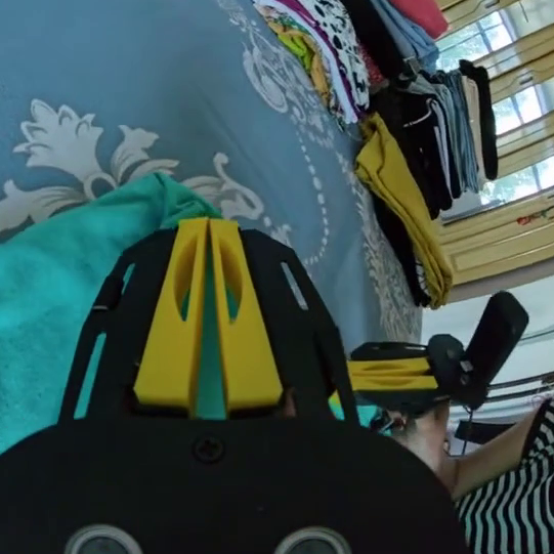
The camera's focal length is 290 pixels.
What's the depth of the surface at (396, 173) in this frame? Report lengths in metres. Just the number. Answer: 0.752
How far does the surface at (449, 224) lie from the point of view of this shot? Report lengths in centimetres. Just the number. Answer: 200.8
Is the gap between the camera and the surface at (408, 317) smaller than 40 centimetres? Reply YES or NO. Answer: NO.
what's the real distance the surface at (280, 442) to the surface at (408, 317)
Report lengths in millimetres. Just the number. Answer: 861
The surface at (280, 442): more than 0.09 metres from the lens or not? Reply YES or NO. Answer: NO.
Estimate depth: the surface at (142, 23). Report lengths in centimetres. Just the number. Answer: 23.7
